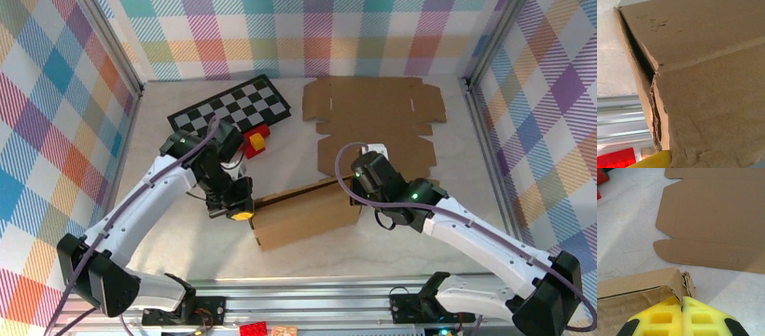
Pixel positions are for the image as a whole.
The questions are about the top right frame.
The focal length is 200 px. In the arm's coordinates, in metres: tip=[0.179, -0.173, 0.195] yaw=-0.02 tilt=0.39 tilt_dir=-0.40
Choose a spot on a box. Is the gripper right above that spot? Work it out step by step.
Box: at (740, 65)
Spot straight below the gripper: (615, 35)
Error right in the image ~ 0.055 m
Error up in the image ~ 0.025 m (measured in the arm's xy plane; from this camera angle, the point appears below the landing spot)
Image right, in the arm's axes = (cos(yaw), sin(yaw)) = (cos(-0.02), sin(-0.02)) = (1.000, -0.020)
Image up, in the arm's axes = (-sin(yaw), cos(yaw)) = (0.020, 1.000)
Move = error right * image right + error up * image up = 0.055 * (1.000, -0.020) + 0.025 * (0.020, 1.000) = (0.056, 0.024) m
New position = tip + move = (0.179, -0.173) + (0.056, 0.024) = (0.235, -0.149) m
Distance to move = sqrt(0.056**2 + 0.024**2) = 0.061 m
Lined up (within 0.02 m)? 0.061 >= 0.02, so no
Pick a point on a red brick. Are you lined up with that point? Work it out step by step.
Red brick: at (615, 163)
Spot straight below the gripper: (615, 35)
Error right in the image ~ -0.036 m
Error up in the image ~ -0.206 m
Image right, in the arm's axes = (cos(yaw), sin(yaw)) = (cos(-0.02), sin(-0.02)) = (1.000, -0.020)
Image up, in the arm's axes = (-sin(yaw), cos(yaw)) = (0.020, 1.000)
Move = error right * image right + error up * image up = -0.036 * (1.000, -0.020) + (-0.206) * (0.020, 1.000) = (-0.040, -0.205) m
New position = tip + move = (0.179, -0.173) + (-0.040, -0.205) = (0.139, -0.378) m
Distance to move = sqrt((-0.040)**2 + (-0.205)**2) = 0.209 m
Lined up (within 0.02 m)? 0.209 >= 0.02, so no
